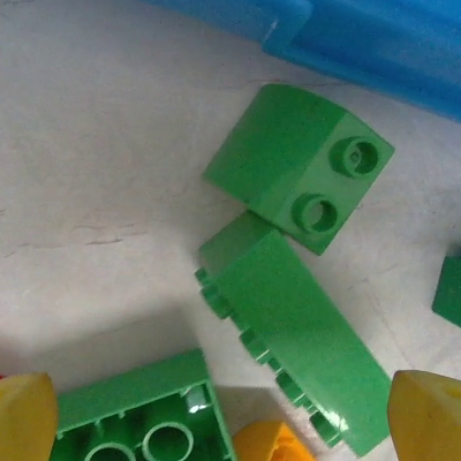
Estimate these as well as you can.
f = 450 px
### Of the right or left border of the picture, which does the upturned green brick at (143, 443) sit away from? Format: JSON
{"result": "right"}

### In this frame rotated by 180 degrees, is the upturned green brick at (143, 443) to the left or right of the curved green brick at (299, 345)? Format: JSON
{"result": "right"}

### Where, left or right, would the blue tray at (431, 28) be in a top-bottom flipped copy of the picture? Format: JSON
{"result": "right"}

